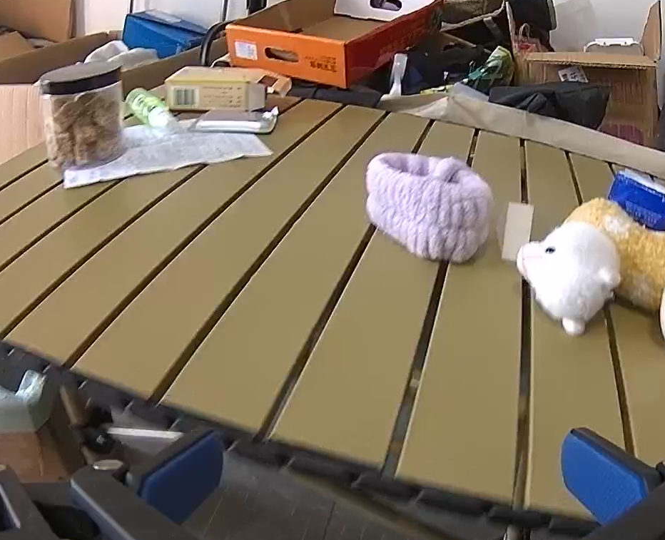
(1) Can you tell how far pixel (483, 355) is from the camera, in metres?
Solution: ~0.291 m
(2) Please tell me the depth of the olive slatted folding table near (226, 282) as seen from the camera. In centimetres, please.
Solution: ~33.8 cm
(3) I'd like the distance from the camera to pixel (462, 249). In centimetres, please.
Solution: ~35.9 cm
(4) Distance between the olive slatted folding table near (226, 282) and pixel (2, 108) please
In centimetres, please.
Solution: ~72.6 cm
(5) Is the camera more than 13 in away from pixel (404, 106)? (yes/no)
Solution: yes
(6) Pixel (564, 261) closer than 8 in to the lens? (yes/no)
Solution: no
